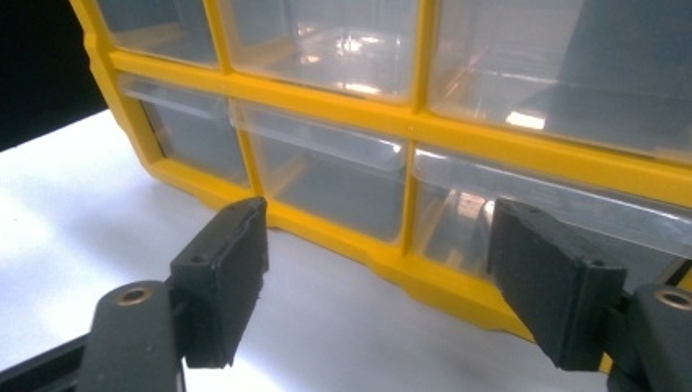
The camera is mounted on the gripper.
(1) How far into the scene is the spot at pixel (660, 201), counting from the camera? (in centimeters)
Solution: Approximately 12.9 centimeters.
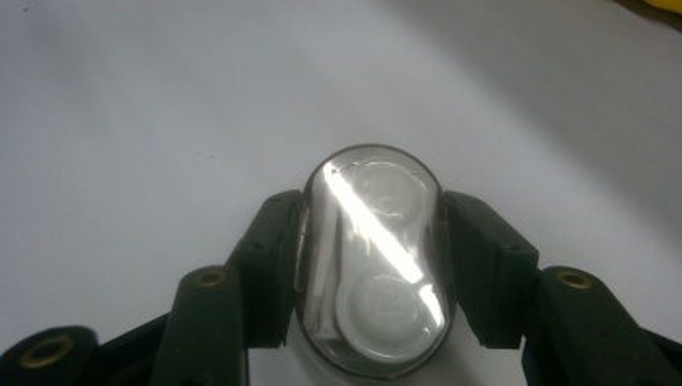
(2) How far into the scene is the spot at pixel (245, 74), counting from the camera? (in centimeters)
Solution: Approximately 14.0 centimeters.
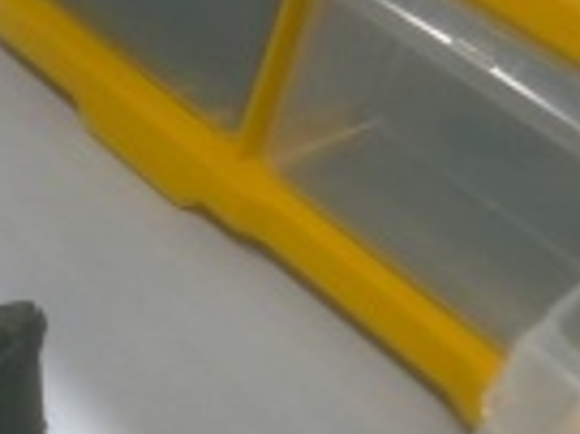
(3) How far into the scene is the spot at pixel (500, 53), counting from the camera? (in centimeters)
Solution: Approximately 23.2 centimeters.
